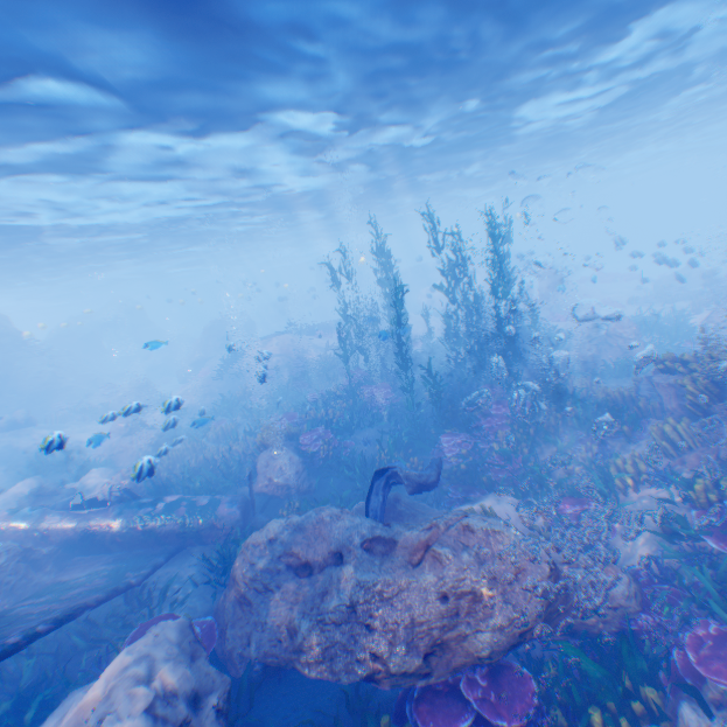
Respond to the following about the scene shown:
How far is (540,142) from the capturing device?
2576 centimetres

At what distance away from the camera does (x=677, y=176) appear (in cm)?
7075

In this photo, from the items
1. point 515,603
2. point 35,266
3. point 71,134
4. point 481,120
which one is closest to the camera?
point 515,603

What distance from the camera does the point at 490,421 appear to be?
11660 mm

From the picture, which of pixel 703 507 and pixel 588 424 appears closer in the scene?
pixel 703 507

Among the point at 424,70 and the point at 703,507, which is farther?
the point at 424,70

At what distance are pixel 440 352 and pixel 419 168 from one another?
12.9 metres

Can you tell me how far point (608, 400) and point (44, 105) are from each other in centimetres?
1848

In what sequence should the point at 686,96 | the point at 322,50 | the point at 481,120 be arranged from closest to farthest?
1. the point at 322,50
2. the point at 481,120
3. the point at 686,96

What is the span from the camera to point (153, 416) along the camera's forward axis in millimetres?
24153

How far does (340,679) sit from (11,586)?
324 inches

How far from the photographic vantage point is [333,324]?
32.1 m

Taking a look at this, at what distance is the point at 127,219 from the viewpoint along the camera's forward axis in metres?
23.0

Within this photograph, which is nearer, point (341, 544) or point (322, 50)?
point (341, 544)

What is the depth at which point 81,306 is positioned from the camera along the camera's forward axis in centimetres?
7380

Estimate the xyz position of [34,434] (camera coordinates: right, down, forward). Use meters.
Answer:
(-18.05, 3.91, 20.44)

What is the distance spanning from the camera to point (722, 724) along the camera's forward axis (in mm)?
4239

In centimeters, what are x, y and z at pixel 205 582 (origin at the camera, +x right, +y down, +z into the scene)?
(-361, 504, 854)

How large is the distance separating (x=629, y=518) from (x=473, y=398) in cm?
783

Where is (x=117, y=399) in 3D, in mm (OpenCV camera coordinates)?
(-18105, 2669, 27433)

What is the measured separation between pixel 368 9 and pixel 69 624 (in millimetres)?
15805

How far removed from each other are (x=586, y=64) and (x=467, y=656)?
20.6 metres

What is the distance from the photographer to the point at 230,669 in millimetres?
6902
